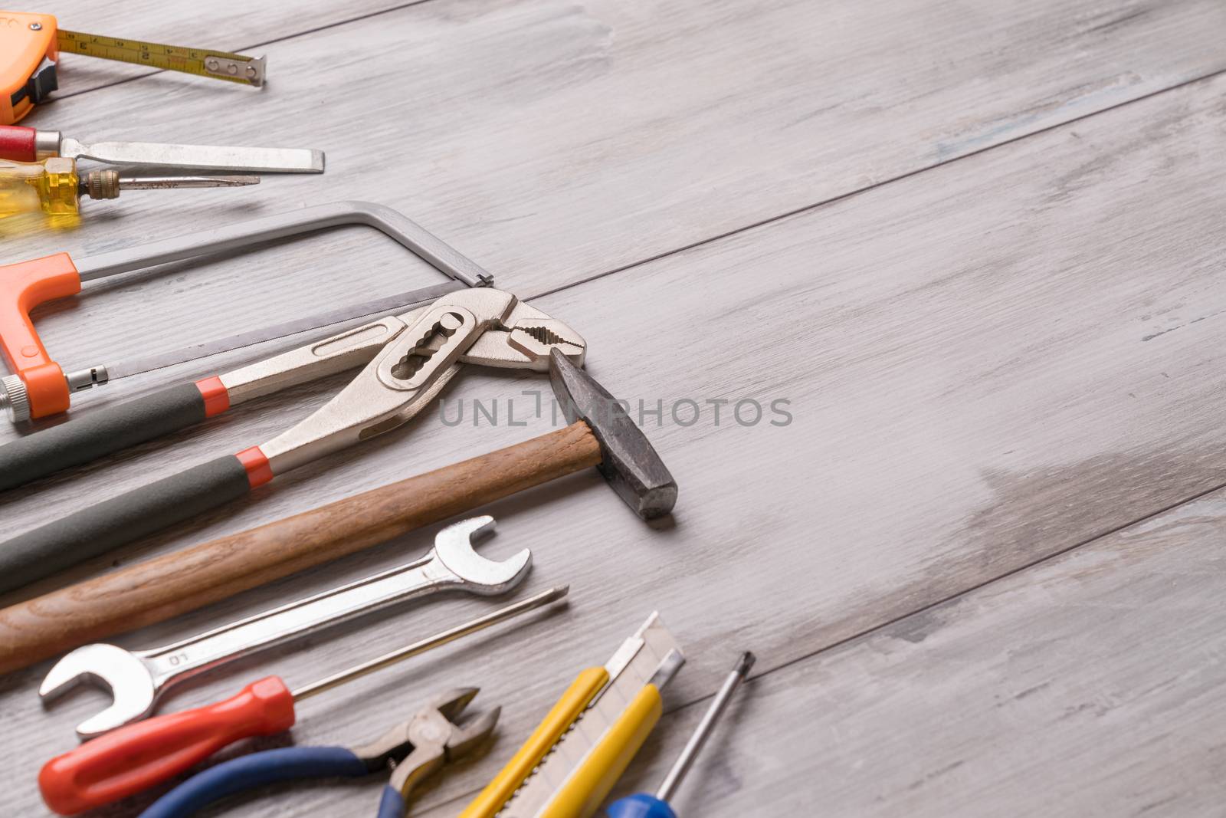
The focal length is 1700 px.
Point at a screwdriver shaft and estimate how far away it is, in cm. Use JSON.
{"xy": [431, 642], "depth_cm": 60.8}
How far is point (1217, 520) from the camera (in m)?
0.672
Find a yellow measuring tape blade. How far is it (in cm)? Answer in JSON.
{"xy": [167, 57], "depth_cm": 82.0}
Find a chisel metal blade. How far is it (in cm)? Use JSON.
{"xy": [198, 157], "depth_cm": 77.2}
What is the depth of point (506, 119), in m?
0.823
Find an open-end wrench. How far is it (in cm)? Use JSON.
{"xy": [277, 627], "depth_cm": 61.1}
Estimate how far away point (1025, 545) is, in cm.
66.3
